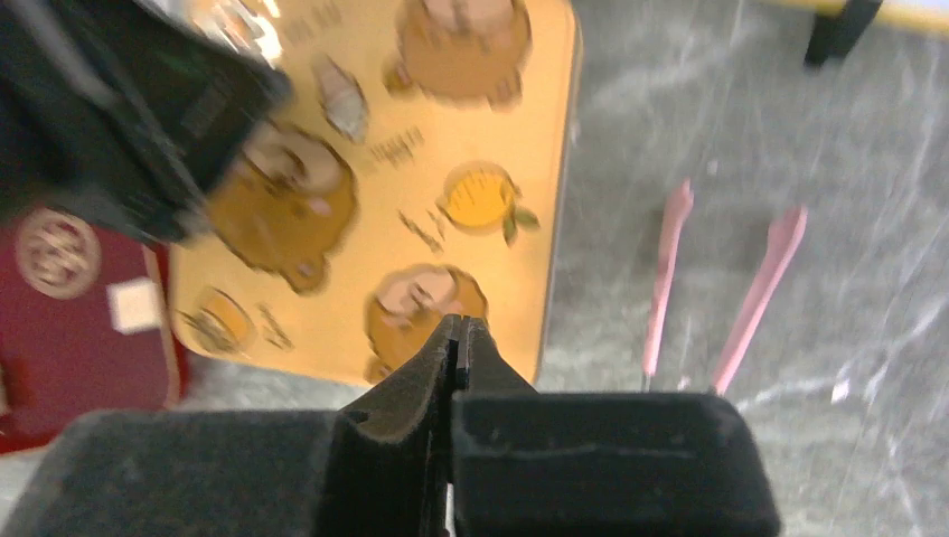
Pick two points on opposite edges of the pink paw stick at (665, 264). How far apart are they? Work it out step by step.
Real size ≈ 9.9 cm
Endpoints: (642, 368), (684, 183)
Size in the image = √((684 - 642)² + (368 - 183)²) = 190 px
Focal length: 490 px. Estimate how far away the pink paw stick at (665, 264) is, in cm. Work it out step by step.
Distance = focal length · real size / size in the image = 490 · 9.9 / 190 = 25.5 cm
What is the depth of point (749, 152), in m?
0.257
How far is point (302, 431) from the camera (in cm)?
3.3
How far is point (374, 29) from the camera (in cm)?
21.4
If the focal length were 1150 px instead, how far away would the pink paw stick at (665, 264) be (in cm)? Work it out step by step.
Distance = focal length · real size / size in the image = 1150 · 9.9 / 190 = 59.9 cm
